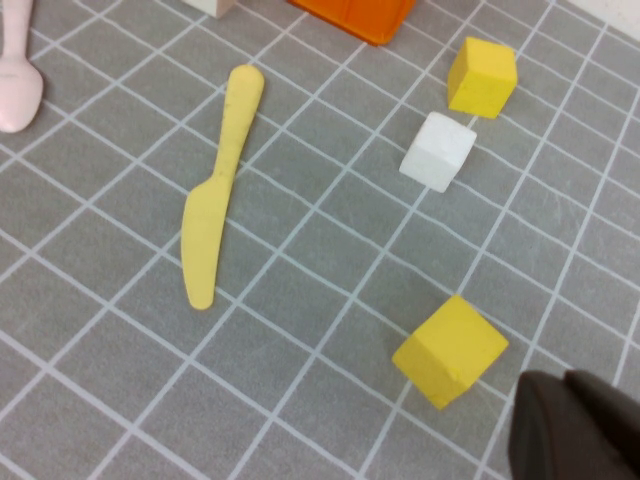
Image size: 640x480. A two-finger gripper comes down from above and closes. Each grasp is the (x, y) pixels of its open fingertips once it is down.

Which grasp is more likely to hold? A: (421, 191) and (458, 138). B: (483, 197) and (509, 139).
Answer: A

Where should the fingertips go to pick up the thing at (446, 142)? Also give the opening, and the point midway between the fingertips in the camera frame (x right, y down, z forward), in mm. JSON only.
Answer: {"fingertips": [[395, 139], [472, 179]], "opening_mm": 55, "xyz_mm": [73, -60, 384]}

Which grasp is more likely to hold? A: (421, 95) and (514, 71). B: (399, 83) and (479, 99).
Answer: A

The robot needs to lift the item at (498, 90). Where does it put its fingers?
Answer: [[435, 78], [513, 97]]

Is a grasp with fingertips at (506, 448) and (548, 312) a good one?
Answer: No

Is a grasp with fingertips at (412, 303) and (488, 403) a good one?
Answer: Yes

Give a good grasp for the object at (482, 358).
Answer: [[415, 436], [467, 297]]

